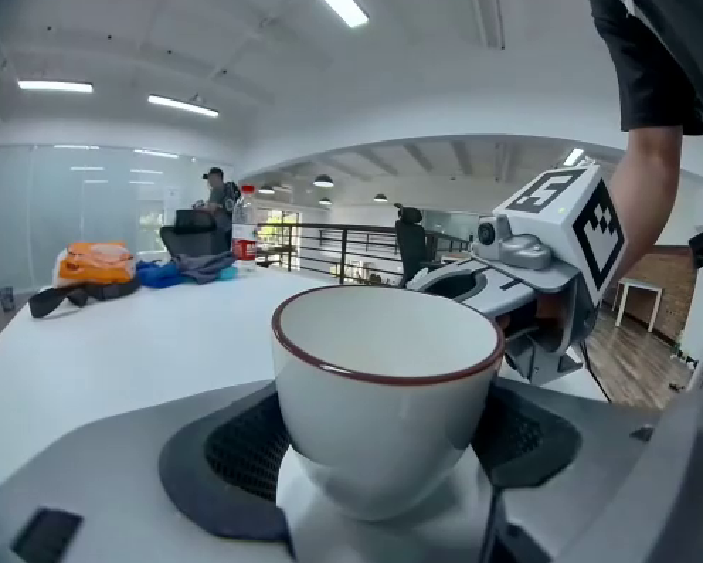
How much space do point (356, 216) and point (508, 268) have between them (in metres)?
6.042

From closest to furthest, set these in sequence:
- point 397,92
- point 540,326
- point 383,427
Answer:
point 383,427
point 540,326
point 397,92

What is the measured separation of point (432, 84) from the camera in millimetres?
1955

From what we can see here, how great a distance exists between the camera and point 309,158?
3378mm

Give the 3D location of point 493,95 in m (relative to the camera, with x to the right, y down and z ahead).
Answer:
(1.533, -2.121, 1.597)

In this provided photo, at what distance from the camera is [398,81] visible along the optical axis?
218.6 cm

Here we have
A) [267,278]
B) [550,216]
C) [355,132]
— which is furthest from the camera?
[355,132]

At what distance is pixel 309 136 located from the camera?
3215mm

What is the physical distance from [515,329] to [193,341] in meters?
0.312

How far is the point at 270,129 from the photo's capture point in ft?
12.504

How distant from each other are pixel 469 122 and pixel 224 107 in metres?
4.883

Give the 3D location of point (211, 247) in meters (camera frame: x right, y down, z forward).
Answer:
(-1.064, -0.249, 1.501)

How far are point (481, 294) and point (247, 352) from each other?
0.228 metres

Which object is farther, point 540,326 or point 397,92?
point 397,92

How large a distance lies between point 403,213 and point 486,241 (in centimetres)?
165.8

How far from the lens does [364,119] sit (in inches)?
101.81

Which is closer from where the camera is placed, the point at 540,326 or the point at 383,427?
the point at 383,427

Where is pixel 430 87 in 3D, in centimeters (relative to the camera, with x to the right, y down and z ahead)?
(90.8, -245.8, 198.7)

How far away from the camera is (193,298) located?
1.128ft

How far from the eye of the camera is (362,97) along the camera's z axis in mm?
2540

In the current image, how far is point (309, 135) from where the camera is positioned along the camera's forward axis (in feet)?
10.528

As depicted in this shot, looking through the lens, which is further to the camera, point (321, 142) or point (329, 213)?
point (329, 213)

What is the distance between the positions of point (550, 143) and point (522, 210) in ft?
9.229
